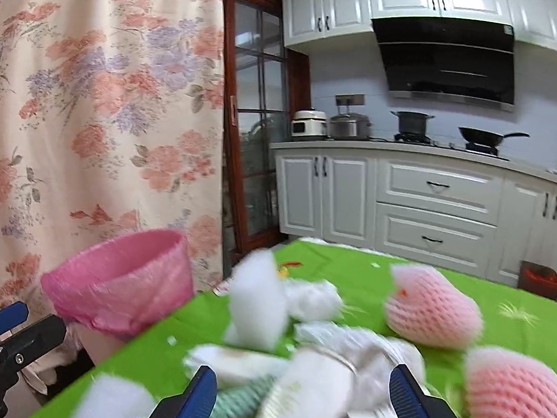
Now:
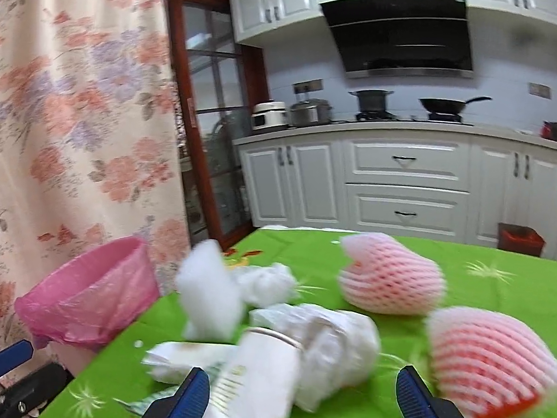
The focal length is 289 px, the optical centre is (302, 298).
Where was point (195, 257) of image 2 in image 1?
[250, 266]
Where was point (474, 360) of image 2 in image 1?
[509, 399]
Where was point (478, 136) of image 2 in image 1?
[512, 172]
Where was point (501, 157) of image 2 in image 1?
[532, 195]
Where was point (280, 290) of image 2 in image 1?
[327, 309]
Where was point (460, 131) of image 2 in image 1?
[495, 165]
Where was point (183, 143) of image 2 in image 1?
[223, 140]
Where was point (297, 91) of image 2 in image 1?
[338, 102]
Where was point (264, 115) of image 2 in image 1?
[304, 123]
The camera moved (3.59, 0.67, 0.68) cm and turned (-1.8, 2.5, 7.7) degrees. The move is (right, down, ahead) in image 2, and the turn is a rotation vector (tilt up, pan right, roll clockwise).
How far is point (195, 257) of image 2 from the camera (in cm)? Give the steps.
Match in image 1: (250, 266)
Lens distortion: too large to triangulate
Depth by eye ≈ 24.7 cm
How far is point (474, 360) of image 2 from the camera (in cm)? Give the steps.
Match in image 1: (509, 399)
Lens distortion: too large to triangulate
Depth by eye ≈ 15.2 cm
